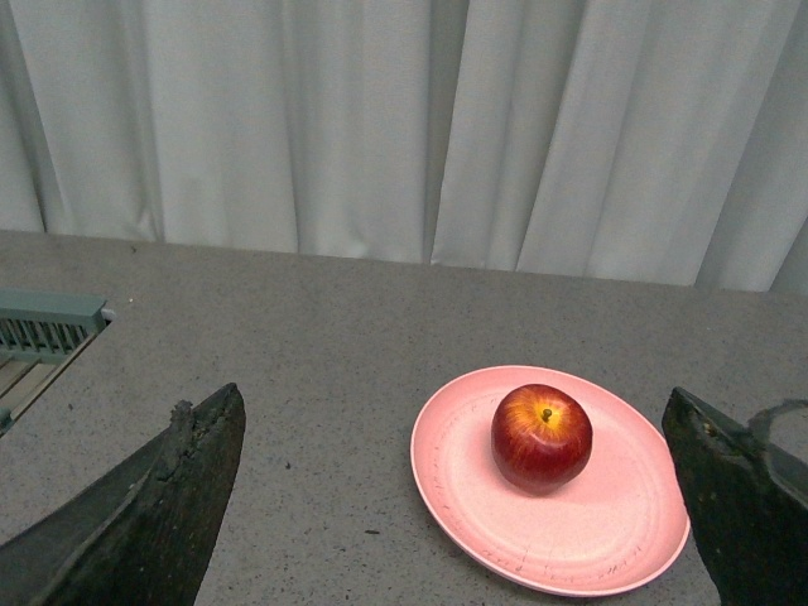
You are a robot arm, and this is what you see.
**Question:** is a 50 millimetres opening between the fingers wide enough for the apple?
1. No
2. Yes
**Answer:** 1

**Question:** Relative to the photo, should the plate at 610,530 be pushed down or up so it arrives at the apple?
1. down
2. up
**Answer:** 2

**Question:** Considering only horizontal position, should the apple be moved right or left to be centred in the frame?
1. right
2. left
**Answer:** 2

